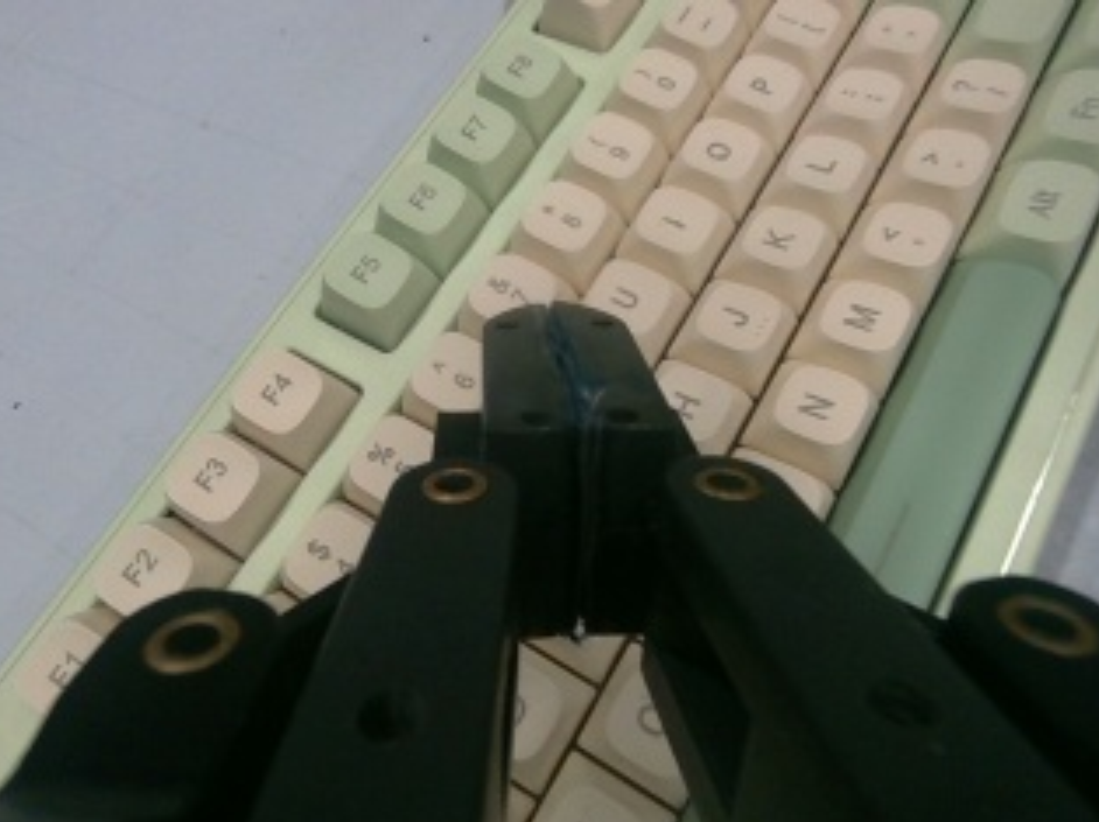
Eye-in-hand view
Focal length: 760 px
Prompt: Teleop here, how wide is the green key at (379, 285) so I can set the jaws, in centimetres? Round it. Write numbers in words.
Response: two centimetres

